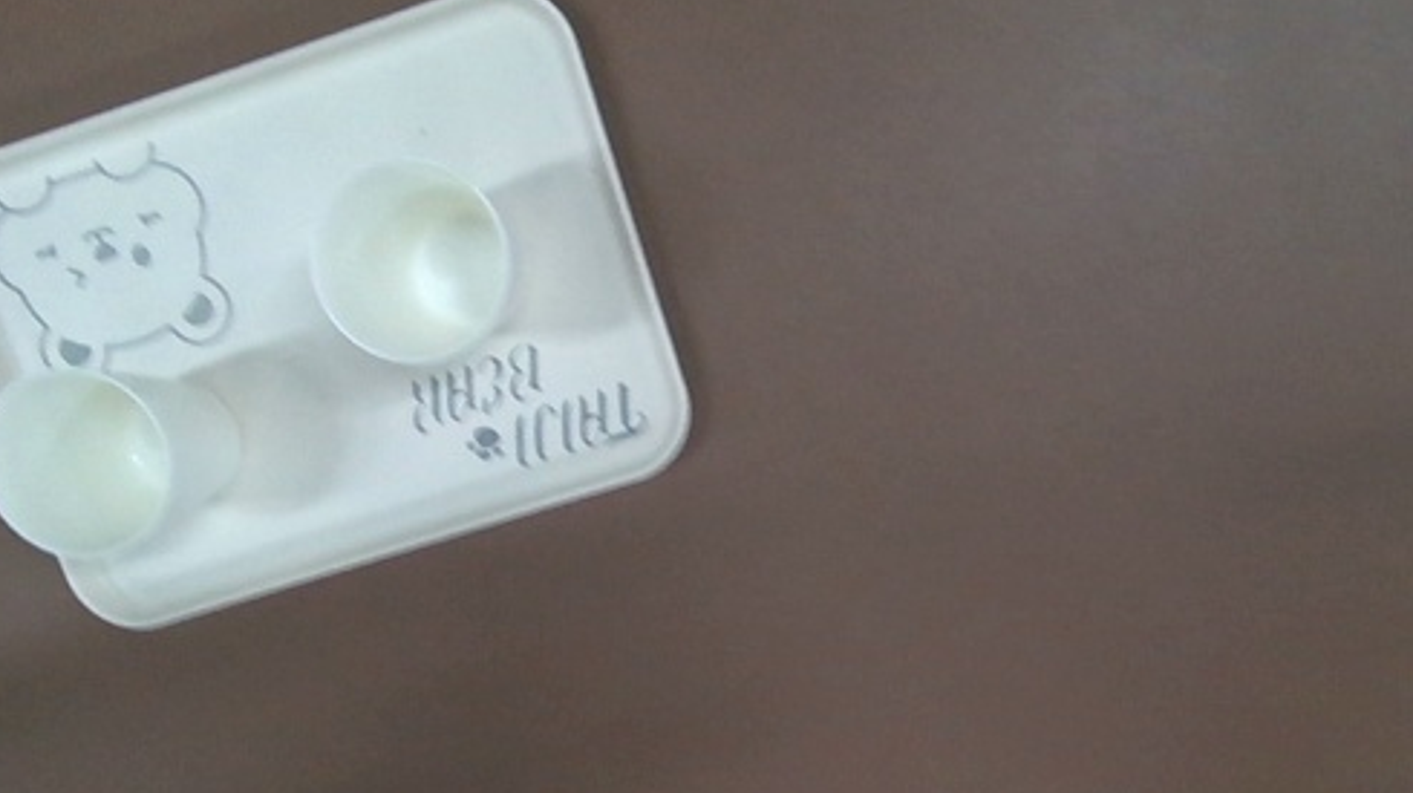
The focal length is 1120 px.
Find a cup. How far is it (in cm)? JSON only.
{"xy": [93, 459], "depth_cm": 46.2}
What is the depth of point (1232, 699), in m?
0.533
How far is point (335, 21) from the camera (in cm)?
48.4
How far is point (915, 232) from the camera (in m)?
0.496
